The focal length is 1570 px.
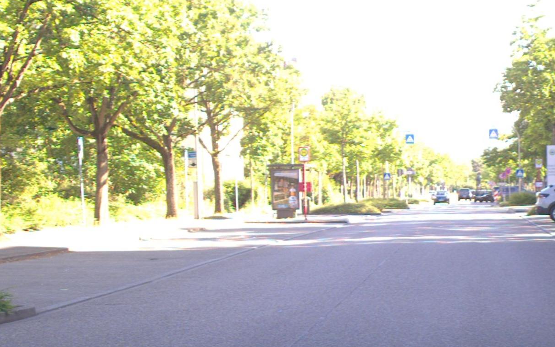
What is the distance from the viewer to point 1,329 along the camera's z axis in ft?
57.3

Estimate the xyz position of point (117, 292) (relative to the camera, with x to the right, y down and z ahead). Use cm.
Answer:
(-236, 173, 2320)

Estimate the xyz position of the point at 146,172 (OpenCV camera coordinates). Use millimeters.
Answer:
(-6410, -36, 77241)

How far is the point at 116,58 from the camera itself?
140 feet

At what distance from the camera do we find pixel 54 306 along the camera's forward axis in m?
20.5

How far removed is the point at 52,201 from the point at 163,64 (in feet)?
46.6

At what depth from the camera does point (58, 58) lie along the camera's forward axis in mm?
45770

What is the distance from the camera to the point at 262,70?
52.9 meters

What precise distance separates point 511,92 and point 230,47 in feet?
103

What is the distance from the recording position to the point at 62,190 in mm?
59599

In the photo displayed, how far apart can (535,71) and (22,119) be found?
32.4 meters

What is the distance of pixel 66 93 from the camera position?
45.2 m

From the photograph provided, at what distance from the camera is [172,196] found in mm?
77892

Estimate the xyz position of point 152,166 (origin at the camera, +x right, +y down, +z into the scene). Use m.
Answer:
(-5.84, -0.30, 73.44)

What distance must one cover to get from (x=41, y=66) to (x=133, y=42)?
444 cm

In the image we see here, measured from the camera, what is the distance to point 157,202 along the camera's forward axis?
248 feet
